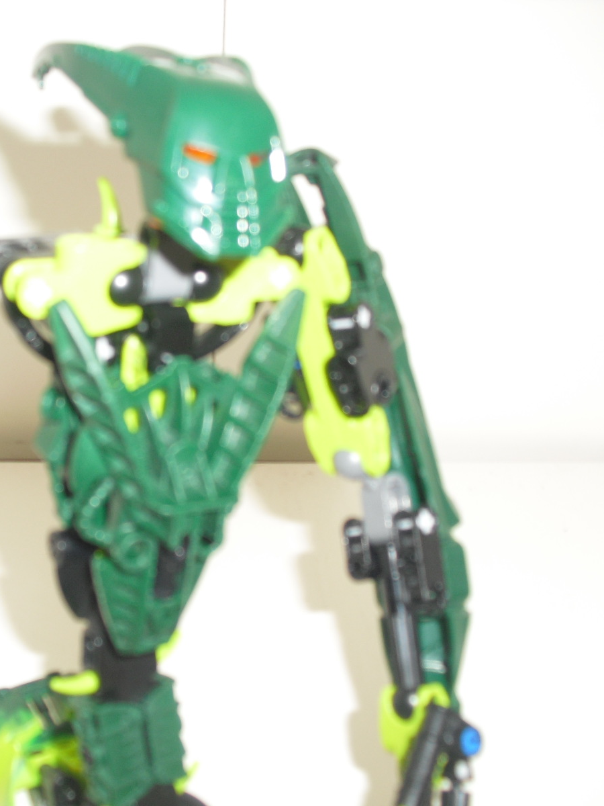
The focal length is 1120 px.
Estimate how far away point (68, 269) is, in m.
0.285
